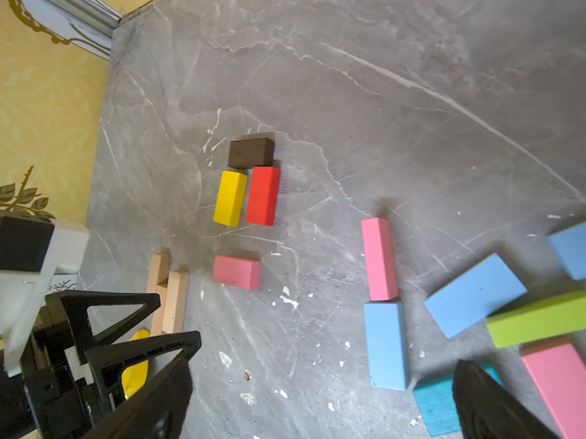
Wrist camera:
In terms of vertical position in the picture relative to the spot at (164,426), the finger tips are further up.
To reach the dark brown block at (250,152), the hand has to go left.
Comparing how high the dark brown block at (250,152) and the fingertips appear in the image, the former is higher.
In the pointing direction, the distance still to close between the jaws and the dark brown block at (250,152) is 25 centimetres.
